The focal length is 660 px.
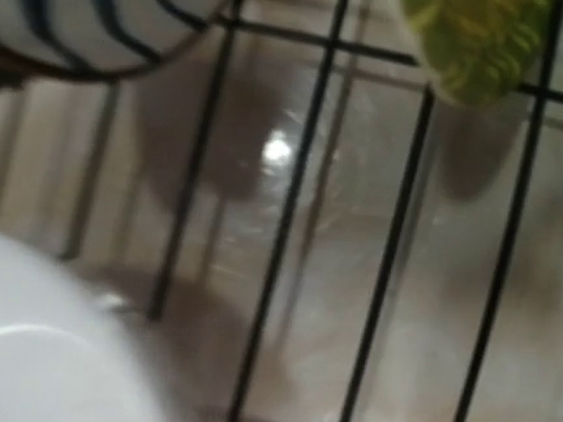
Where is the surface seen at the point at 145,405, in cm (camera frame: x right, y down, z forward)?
(-2.2, 3.2, 10.5)

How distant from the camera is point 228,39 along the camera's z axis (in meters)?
0.18

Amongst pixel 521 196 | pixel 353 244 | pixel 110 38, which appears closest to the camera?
pixel 110 38

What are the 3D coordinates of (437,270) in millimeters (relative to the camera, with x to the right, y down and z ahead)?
(41, 16, 175)

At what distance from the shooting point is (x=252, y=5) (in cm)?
18.7

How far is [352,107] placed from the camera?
18.2cm

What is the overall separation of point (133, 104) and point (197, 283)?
0.06 meters

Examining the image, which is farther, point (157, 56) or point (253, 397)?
point (253, 397)

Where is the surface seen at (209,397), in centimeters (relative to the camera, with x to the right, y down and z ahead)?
(-2.0, 5.2, 18.0)

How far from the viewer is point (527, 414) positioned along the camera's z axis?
6.65 inches

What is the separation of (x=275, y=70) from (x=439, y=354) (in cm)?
9.0

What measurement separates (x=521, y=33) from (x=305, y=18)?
6.4 centimetres

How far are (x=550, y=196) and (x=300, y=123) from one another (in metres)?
0.07

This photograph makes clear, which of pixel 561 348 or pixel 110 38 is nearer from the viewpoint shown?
pixel 110 38

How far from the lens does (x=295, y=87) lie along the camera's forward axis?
7.24 inches

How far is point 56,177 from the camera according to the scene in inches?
7.50

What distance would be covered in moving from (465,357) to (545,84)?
7.3cm

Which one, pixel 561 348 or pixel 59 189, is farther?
pixel 59 189

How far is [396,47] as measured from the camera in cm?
18.1

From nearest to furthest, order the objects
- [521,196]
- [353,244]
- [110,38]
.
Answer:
[110,38], [521,196], [353,244]

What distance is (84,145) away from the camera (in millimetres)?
190

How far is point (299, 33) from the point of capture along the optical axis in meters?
0.18

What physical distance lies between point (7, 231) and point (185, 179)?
0.06 metres
